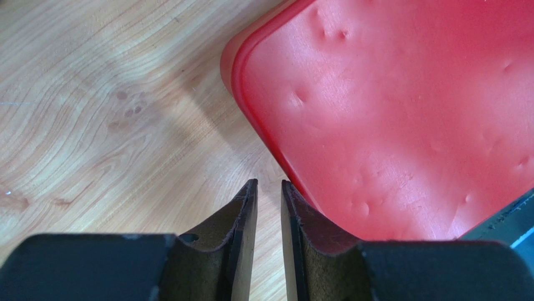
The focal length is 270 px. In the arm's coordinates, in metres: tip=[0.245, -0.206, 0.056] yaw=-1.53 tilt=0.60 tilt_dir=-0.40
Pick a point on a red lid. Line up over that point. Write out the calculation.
Red lid: pixel (382, 86)
Where the gripper would land: (251, 158)
Gap right in the picture ~ 0.062 m
Gap up in the picture ~ 0.054 m
Picture right, in the arm's axes = (cos(yaw), sin(yaw)) = (cos(-1.53), sin(-1.53)) = (0.041, -0.999)
Picture up, in the arm's axes = (-sin(yaw), cos(yaw)) = (0.999, 0.041)
Move = gap right * picture right + gap up * picture up = 0.062 * (0.041, -0.999) + 0.054 * (0.999, 0.041) = (0.056, -0.060) m
Target = tip + move = (0.245, -0.206) + (0.056, -0.060) = (0.301, -0.266) m
Distance to move = sqrt(0.056**2 + (-0.060)**2) = 0.082 m
Lined up already (within 0.02 m)? 0.082 >= 0.02, so no
